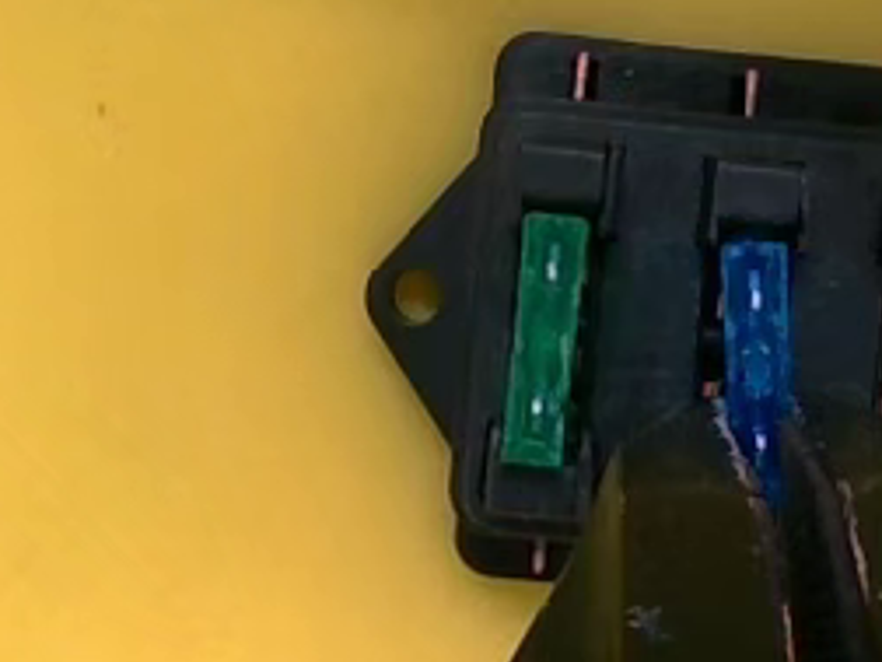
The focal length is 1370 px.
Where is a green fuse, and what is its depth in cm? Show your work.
Pixel: (544, 341)
Edges: (532, 466), (558, 215)
Size in the image = √((558 − 532)² + (466 − 215)²) = 252 px
True size ≈ 2.0 cm
Distance = focal length × true size ÷ size in the image = 1370 × 2.0 ÷ 252 = 10.9 cm
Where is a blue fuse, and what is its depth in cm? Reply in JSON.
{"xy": [754, 316], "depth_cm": 10.8}
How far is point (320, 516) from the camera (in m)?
0.13
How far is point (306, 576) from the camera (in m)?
0.13
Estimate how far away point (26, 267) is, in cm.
13.0
